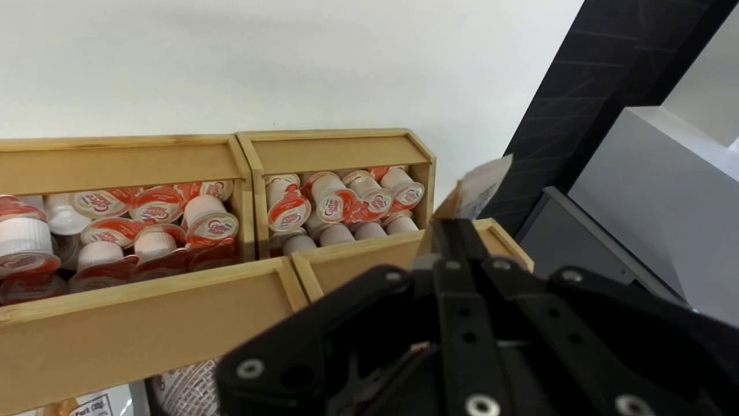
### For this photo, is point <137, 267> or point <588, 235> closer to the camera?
Point <137, 267>.

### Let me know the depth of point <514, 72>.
421 millimetres.

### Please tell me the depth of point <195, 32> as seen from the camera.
267 millimetres.

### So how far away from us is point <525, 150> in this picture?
2098 millimetres.

